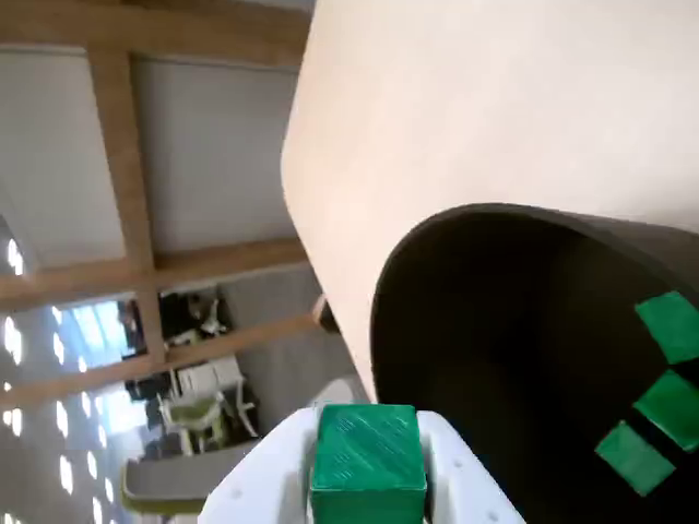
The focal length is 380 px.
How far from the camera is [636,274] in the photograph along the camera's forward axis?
0.464ft

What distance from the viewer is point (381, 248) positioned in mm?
259

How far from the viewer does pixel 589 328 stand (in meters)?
0.16

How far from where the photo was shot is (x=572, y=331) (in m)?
0.16

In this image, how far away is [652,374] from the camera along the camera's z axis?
0.14 metres

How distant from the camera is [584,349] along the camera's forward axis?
0.528 feet

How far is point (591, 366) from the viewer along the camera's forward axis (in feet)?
0.52
